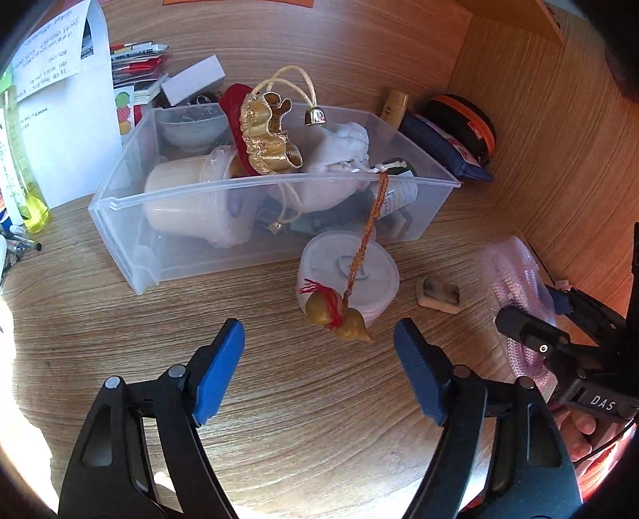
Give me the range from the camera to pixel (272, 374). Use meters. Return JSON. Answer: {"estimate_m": 0.126}
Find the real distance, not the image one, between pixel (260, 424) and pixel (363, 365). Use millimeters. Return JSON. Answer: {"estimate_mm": 71}
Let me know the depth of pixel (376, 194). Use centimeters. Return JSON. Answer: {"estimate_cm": 15.4}
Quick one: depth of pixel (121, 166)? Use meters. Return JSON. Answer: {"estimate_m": 0.105}
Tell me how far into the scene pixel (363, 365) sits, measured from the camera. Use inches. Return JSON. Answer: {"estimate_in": 5.5}
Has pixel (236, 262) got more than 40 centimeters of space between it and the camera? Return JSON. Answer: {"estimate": false}
